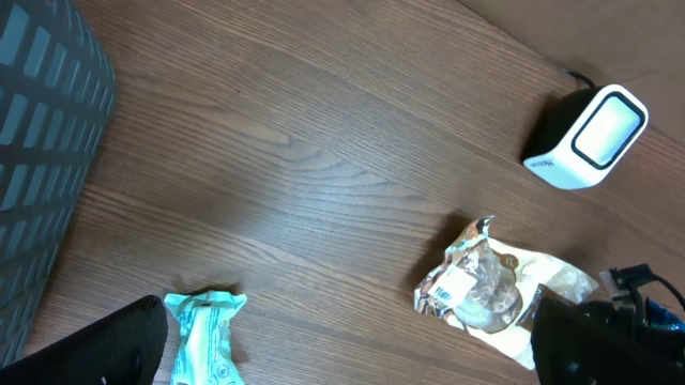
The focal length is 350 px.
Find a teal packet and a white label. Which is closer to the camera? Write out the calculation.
Teal packet: pixel (203, 311), depth: about 34.0 cm
White label: pixel (455, 283), depth: about 40.4 cm
Comparison: 34.0 < 40.4
Closer: teal packet
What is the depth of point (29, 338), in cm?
33.2
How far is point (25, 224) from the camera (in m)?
0.240
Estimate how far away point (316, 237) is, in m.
0.411
